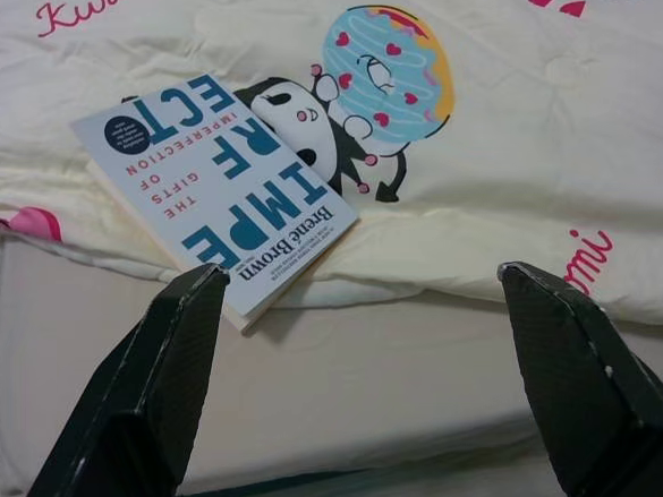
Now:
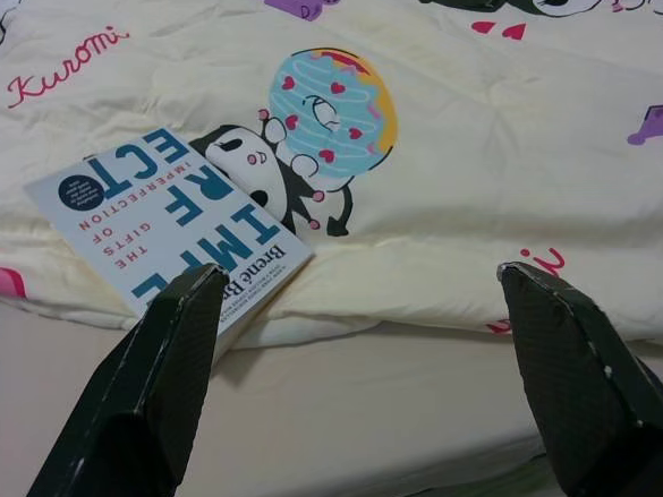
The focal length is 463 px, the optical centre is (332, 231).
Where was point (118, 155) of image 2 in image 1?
[163, 99]
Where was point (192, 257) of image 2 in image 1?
[240, 212]
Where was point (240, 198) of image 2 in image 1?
[288, 155]
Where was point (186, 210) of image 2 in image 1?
[234, 162]
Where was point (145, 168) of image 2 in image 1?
[191, 115]
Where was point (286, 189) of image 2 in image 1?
[336, 150]
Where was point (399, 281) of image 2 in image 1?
[449, 252]
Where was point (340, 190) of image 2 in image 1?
[394, 156]
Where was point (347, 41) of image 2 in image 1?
[404, 0]
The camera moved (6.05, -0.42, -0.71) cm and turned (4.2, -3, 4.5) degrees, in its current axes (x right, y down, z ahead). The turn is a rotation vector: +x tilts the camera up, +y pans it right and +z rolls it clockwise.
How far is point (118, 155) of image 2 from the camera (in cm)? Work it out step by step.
Match in image 1: (163, 99)
Lens distortion: small
With the camera's turn undone = (163, 99) rotated by (-4.2, 3, -4.5) degrees = (184, 149)
Shift in x = 184 - 118 = 66 px
Pixels from centre = 184 - 332 = -148 px
Depth = (focal length * move right - pixels from centre * move ahead) / shift = (463 * 6.05 - (-148) * (-0.71)) / 66 = (2801.15 - 105.08) / 66 = 2696.07 / 66 = 40.8 cm
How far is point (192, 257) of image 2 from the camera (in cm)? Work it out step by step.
Match in image 1: (240, 212)
Lens distortion: small
With the camera's turn undone = (240, 212) rotated by (-4.2, 3, -4.5) degrees = (265, 252)
Shift in x = 265 - 192 = 73 px
Pixels from centre = 265 - 332 = -67 px
Depth = (focal length * move right - pixels from centre * move ahead) / shift = (463 * 6.05 - (-67) * (-0.71)) / 73 = (2801.15 - 47.57) / 73 = 2753.58 / 73 = 37.7 cm
